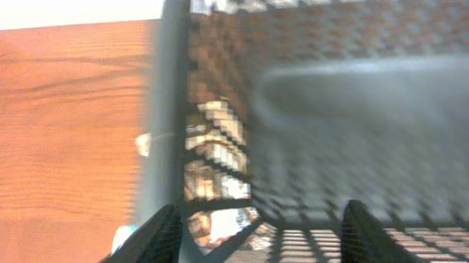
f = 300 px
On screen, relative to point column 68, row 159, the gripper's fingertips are lower.
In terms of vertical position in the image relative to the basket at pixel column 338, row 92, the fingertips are further down.
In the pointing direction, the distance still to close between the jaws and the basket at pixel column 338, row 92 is 31.8 centimeters.
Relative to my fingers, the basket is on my right.
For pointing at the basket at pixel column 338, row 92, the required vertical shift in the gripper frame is down.
